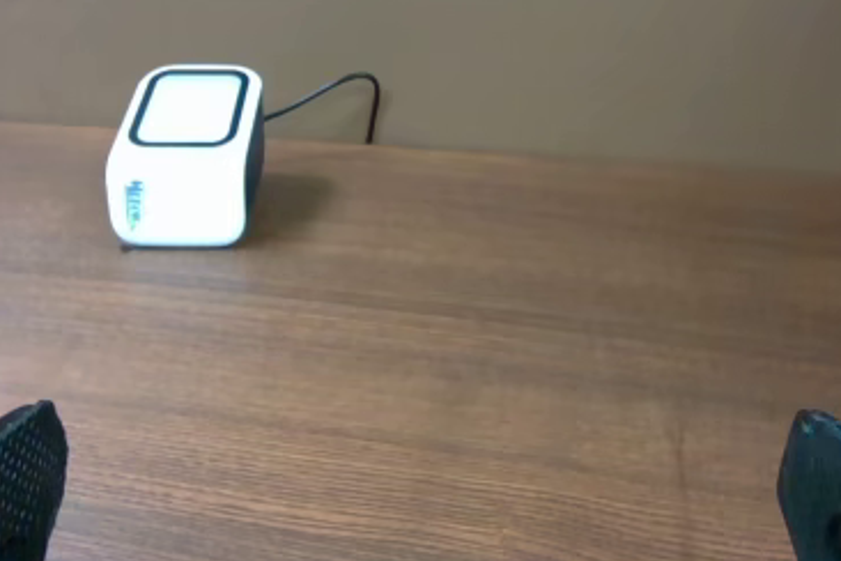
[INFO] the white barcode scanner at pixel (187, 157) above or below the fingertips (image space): above
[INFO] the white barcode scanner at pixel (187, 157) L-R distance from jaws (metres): 0.154 to the left
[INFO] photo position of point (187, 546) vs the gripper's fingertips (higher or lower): lower
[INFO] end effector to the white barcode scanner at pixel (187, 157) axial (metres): 0.367
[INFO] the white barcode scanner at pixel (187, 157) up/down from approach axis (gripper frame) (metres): 0.121 down
